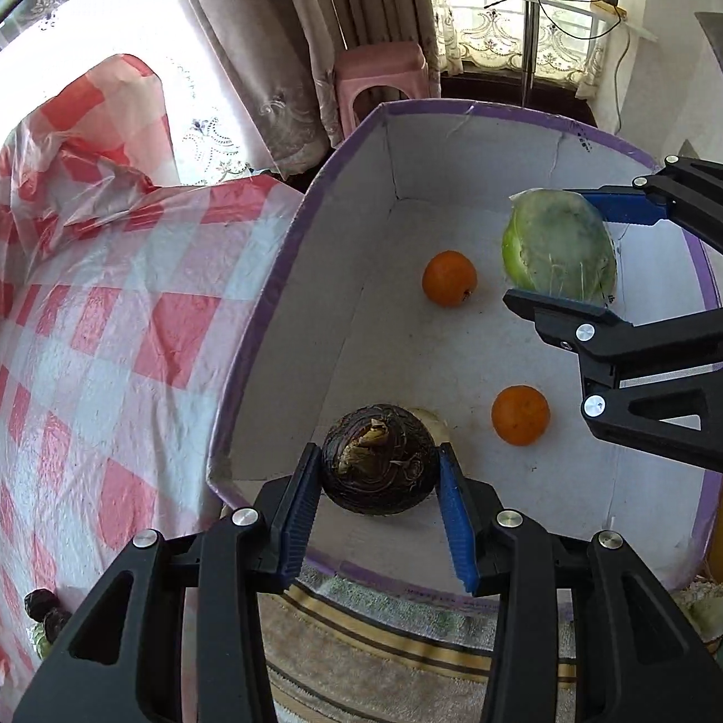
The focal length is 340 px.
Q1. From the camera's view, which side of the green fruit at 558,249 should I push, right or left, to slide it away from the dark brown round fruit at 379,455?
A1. Left

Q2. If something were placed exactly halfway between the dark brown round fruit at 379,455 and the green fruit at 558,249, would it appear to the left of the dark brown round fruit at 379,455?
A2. No

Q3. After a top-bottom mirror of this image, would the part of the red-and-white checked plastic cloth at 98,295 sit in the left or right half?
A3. Left

